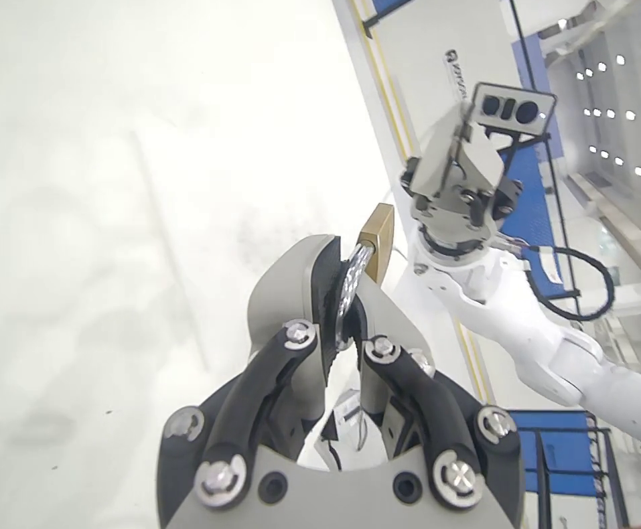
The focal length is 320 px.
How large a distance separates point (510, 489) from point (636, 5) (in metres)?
7.910

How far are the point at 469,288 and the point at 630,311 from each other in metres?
7.119

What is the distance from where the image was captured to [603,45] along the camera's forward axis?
4.996 m

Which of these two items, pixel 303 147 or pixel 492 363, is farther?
pixel 492 363

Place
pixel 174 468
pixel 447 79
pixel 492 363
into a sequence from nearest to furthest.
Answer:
pixel 174 468
pixel 447 79
pixel 492 363

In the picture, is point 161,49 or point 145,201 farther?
point 161,49

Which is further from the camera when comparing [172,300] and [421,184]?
[172,300]

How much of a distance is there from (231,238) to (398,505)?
27.1cm

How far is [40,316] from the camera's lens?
0.604 feet

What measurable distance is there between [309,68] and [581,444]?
3876 millimetres

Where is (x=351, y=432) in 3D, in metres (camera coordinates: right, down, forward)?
(0.150, 0.809, 1.512)

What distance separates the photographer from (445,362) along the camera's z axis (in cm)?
294.6

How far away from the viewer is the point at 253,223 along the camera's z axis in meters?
0.329

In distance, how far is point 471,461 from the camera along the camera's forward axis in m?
0.061

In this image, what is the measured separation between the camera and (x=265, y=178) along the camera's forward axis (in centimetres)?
35.5

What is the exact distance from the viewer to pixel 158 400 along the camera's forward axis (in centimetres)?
23.1

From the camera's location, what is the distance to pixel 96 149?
8.70 inches

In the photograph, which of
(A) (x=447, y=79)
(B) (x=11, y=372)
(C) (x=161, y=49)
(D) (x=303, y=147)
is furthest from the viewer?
(A) (x=447, y=79)

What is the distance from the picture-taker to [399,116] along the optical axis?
9.532 ft

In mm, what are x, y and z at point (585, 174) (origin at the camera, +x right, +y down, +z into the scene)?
(5512, -1891, 6068)

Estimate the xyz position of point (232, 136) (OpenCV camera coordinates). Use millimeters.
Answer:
(-87, -126, 323)

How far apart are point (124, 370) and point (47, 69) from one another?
0.198m

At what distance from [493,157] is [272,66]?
32.1cm
